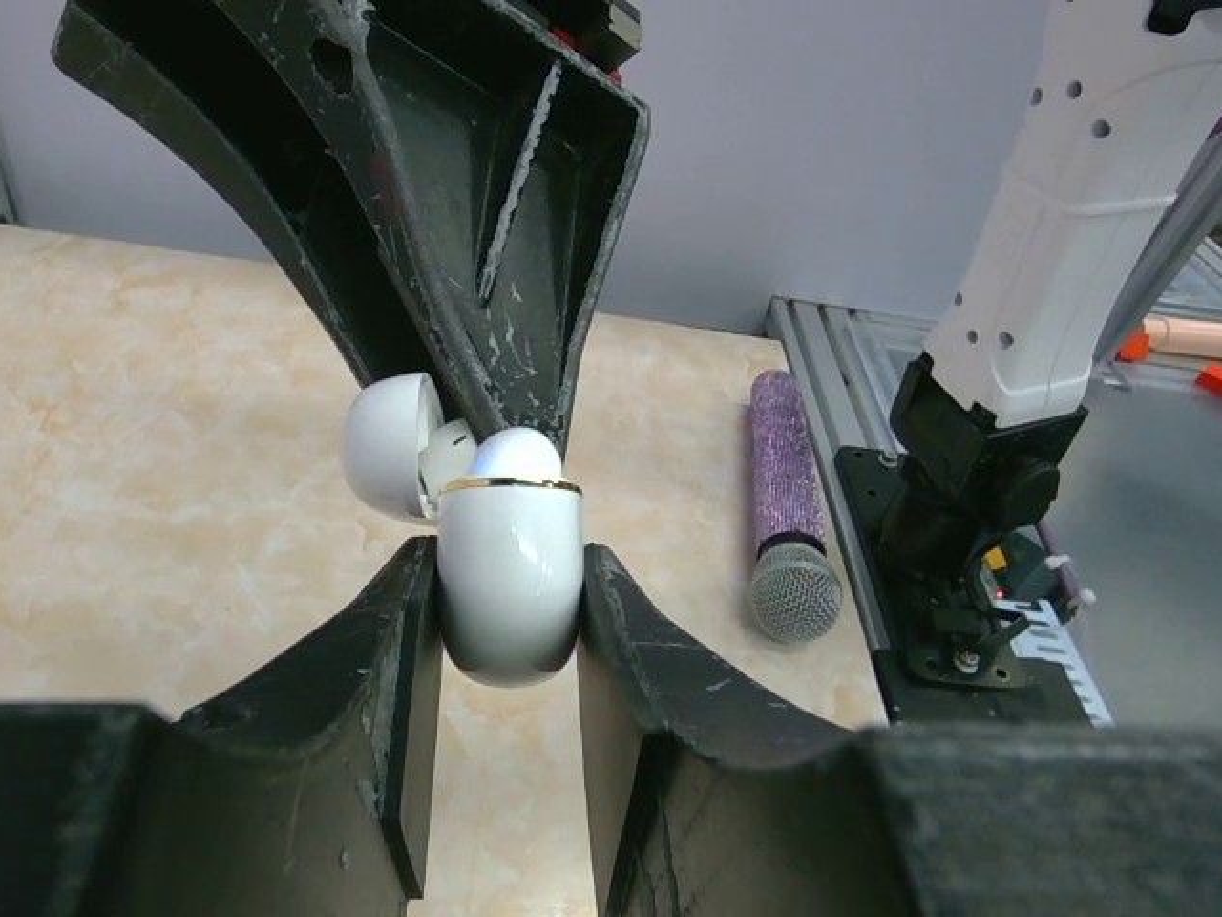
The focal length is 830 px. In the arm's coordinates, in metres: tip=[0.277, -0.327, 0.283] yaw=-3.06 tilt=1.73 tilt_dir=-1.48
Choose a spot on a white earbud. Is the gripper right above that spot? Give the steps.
White earbud: at (495, 495)
Going straight down, the gripper lands at: (506, 565)
Error right in the image ~ -0.004 m
Error up in the image ~ -0.015 m (measured in the arm's xy plane; from this camera angle, the point appears above the landing spot)
Image right, in the arm's axes = (cos(yaw), sin(yaw)) = (cos(-3.06), sin(-3.06)) = (-0.997, -0.082)
Image up, in the arm's axes = (-sin(yaw), cos(yaw)) = (0.082, -0.997)
Move = error right * image right + error up * image up = -0.004 * (-0.997, -0.082) + (-0.015) * (0.082, -0.997) = (0.003, 0.015) m
Goal = tip + move = (0.277, -0.327) + (0.003, 0.015) = (0.280, -0.312) m
Distance to move = sqrt(0.003**2 + 0.015**2) = 0.015 m
Lined up (within 0.02 m)? 0.015 < 0.02, so yes
